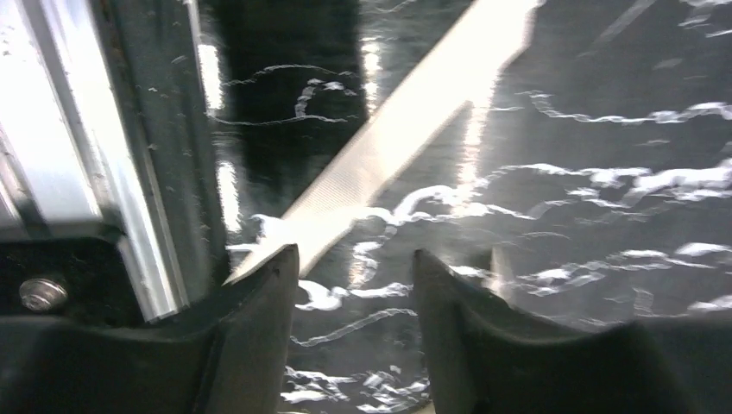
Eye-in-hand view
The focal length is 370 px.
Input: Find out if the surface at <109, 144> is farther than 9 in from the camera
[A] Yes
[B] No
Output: B
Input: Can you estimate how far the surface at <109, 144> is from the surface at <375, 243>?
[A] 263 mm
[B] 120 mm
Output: B
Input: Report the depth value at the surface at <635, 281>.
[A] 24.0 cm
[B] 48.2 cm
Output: A
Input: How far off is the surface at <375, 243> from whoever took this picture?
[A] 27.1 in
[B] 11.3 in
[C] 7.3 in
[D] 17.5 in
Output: C
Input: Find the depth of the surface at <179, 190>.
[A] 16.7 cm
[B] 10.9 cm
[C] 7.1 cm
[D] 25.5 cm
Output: A
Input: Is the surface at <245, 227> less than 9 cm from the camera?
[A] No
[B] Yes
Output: A
